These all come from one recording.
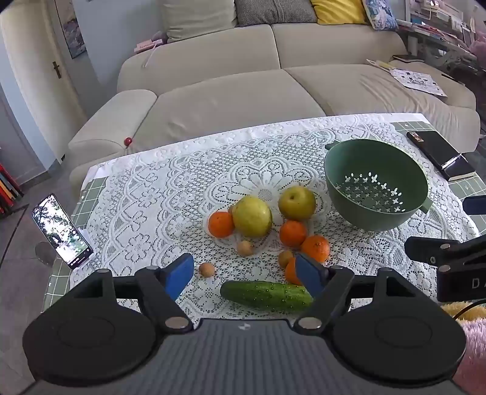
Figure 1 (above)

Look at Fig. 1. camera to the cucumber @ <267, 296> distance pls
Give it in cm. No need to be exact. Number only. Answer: 28
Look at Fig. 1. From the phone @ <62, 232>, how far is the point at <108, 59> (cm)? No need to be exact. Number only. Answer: 143
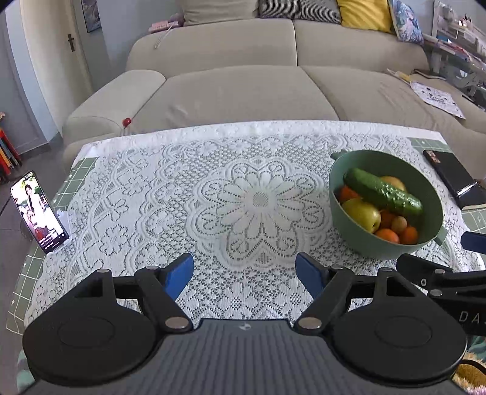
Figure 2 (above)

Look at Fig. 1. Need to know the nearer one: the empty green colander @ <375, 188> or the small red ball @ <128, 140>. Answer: empty green colander
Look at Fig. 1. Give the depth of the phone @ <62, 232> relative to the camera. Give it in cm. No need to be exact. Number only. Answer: 34
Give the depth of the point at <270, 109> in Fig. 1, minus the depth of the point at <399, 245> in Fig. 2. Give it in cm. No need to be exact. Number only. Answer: 51
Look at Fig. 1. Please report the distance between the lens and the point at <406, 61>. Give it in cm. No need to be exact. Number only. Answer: 96
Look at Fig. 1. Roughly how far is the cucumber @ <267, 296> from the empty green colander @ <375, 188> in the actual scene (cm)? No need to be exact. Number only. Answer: 31
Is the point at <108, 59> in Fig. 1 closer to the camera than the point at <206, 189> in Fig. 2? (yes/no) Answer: No
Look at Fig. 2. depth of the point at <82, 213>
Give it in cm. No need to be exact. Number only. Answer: 40
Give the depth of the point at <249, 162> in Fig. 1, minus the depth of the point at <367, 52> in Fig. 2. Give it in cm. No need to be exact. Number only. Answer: -43
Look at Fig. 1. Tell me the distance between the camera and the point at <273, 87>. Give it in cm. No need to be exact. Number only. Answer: 86
